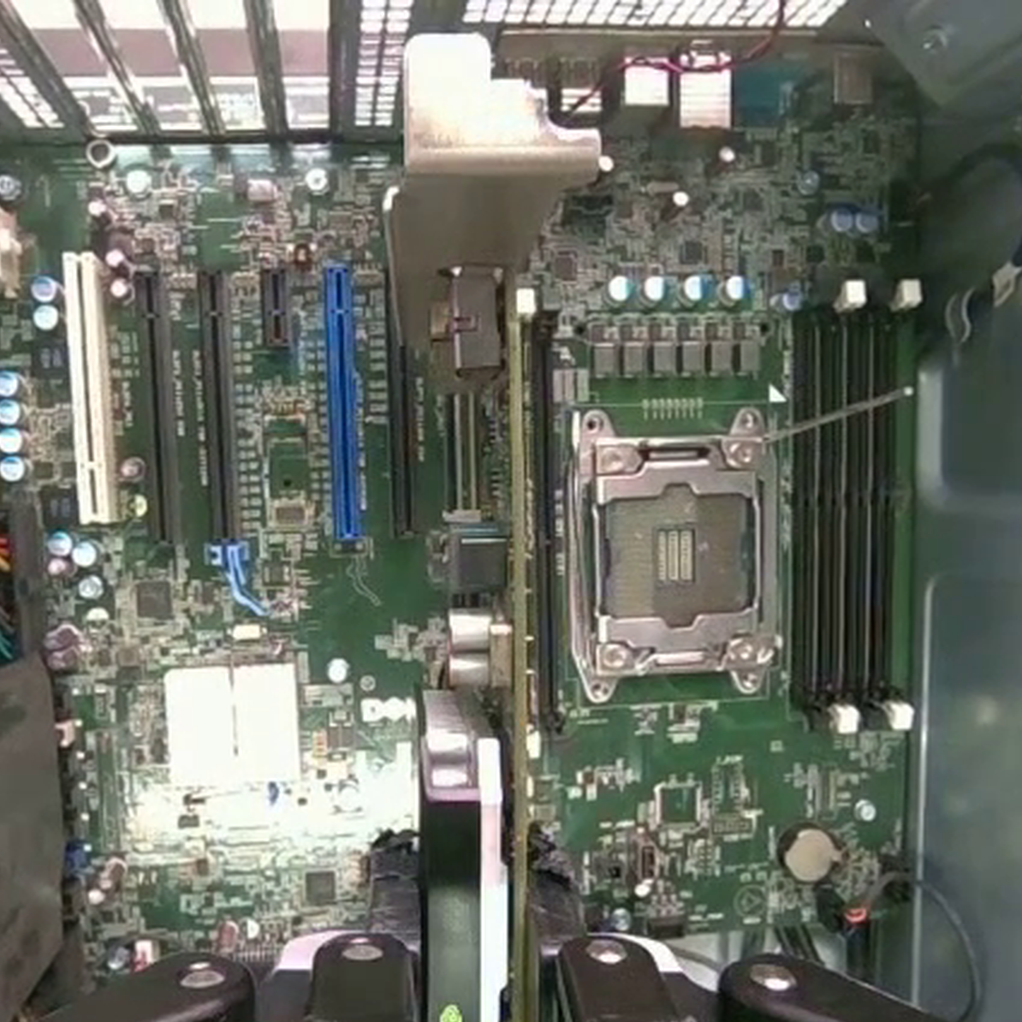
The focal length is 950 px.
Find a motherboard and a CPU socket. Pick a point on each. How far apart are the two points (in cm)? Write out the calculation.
Motherboard: pixel (275, 518), depth: about 32.4 cm
CPU socket: pixel (672, 515), depth: about 33.4 cm
Difference across the image: about 13.8 cm
Depth difference = 33.4 - 32.4 = 1.0 cm
Distance = sqrt(difference across the image^2 + depth difference^2) = sqrt(13.8^2 + 1.0^2) = 13.8 cm
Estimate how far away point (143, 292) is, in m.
0.30
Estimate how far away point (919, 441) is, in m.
0.34
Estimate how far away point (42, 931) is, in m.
0.29
